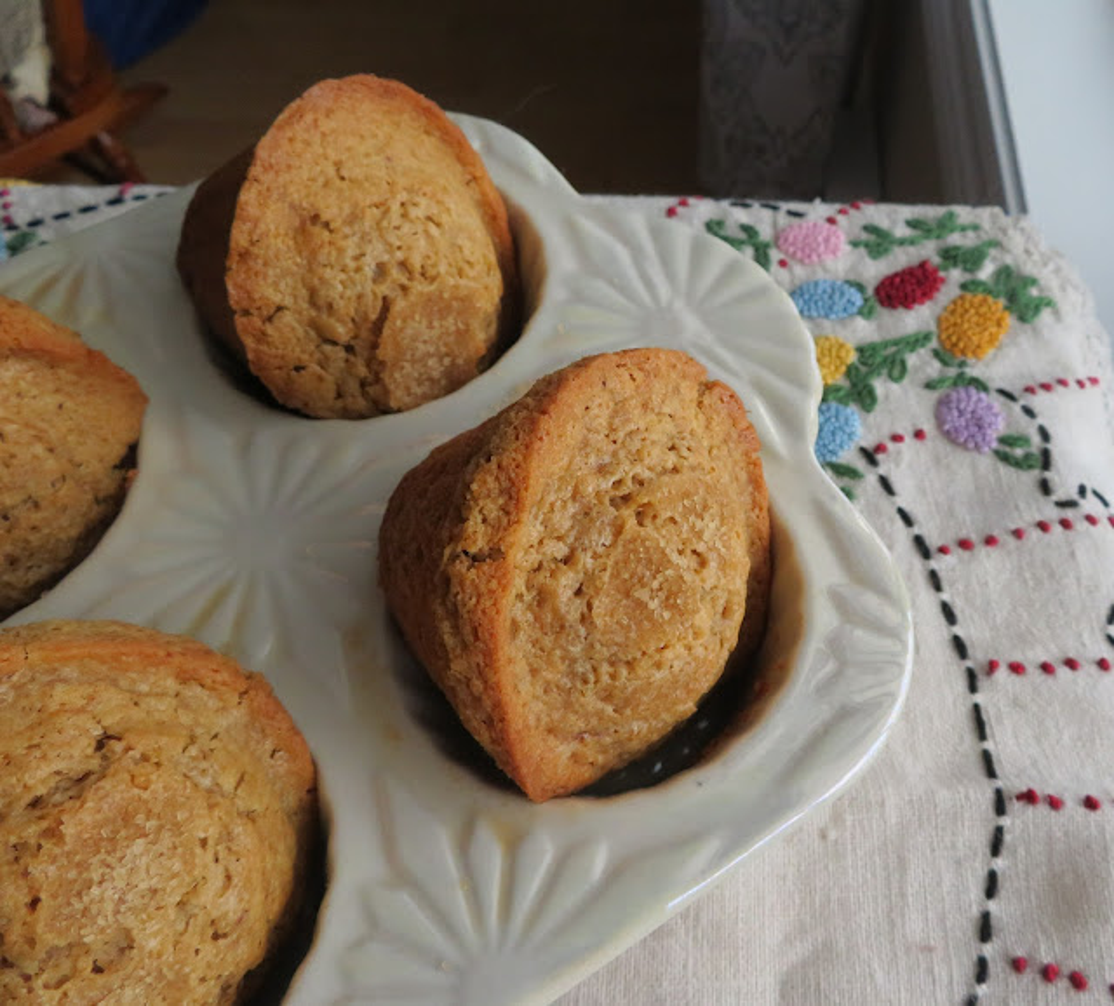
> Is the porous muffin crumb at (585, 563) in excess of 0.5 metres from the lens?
no
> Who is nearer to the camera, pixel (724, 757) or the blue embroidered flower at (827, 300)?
Closer: pixel (724, 757)
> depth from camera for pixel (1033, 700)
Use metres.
Depth: 0.346 metres.
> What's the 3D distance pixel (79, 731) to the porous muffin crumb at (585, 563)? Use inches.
roughly 3.3 inches
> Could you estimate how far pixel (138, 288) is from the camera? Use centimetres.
About 34.7 centimetres.
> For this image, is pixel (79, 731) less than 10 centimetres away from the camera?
no
